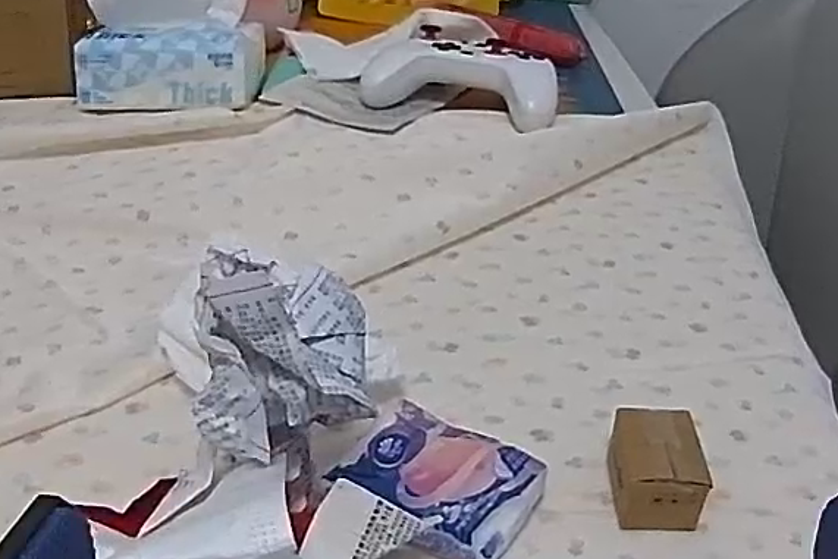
What horizontal direction, left or right, takes the game controller to the small cardboard box at (658, 470) in this picture? right
if the fingers only open to 90 mm, is the small cardboard box at (658, 470) narrow enough for them? yes
As the image shows it, is the blue tissue packet left or right of the tissue box at (163, 66)? right
Would getting the game controller to the blue tissue packet involve moving it closer to the camera or farther from the camera? closer
Looking from the game controller in the image, is the blue tissue packet up or down? down
